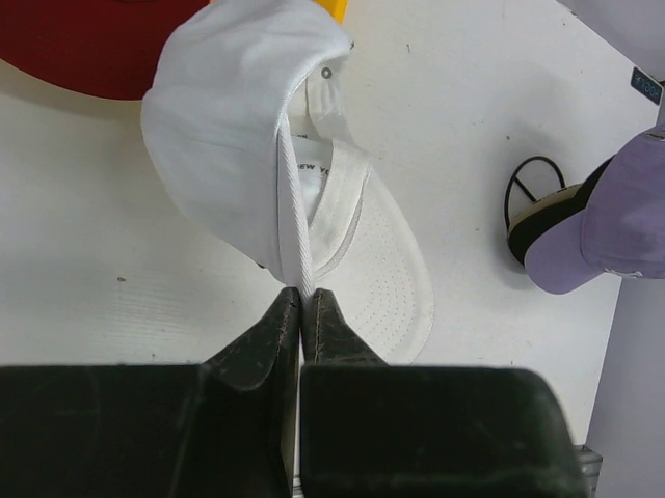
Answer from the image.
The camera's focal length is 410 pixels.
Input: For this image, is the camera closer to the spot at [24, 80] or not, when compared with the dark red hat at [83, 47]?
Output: no
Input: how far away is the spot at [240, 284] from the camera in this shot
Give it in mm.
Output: 424 mm
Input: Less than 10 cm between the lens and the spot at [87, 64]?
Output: no
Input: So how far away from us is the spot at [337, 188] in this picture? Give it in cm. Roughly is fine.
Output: 24 cm
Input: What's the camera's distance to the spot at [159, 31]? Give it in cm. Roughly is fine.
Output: 30 cm
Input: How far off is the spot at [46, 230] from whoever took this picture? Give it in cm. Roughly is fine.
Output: 34 cm
